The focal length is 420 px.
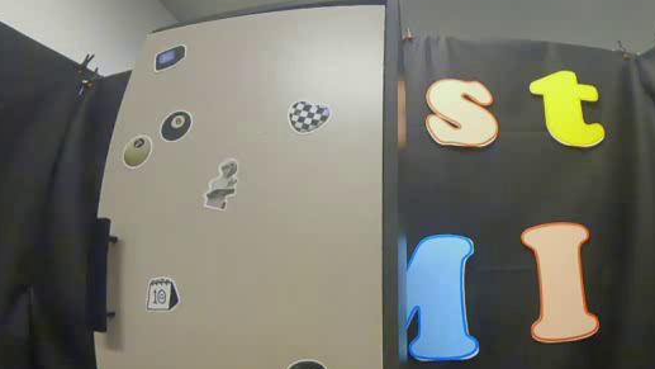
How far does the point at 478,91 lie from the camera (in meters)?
1.062

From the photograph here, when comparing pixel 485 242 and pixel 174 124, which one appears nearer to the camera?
pixel 174 124

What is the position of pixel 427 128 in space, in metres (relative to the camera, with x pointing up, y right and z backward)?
(0.173, 0.251, -1.060)

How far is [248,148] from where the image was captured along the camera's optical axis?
1.339 feet

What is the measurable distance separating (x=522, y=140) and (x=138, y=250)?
92.8 centimetres

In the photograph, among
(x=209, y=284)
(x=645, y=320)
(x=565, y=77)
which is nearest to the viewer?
(x=209, y=284)

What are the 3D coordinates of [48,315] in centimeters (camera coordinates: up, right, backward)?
(-32.1, -77.0, -89.3)

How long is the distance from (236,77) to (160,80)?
0.366ft

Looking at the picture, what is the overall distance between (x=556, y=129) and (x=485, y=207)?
31.1 centimetres

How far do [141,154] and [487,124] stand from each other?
85.8 cm

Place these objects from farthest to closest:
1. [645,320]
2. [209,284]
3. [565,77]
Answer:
[565,77]
[645,320]
[209,284]

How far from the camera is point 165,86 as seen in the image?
47.2 centimetres

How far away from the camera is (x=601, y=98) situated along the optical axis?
37.22 inches

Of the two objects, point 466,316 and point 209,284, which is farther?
point 466,316

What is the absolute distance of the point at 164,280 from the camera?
388mm

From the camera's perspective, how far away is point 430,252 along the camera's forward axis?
96.8 centimetres

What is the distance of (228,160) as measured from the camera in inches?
16.16

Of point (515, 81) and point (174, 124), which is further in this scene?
point (515, 81)

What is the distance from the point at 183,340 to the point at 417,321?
0.696 meters

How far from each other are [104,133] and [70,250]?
401mm

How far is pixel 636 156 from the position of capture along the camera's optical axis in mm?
846

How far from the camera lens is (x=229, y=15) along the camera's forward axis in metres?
0.491

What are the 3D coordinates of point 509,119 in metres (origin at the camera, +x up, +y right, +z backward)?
(0.215, 0.461, -1.019)
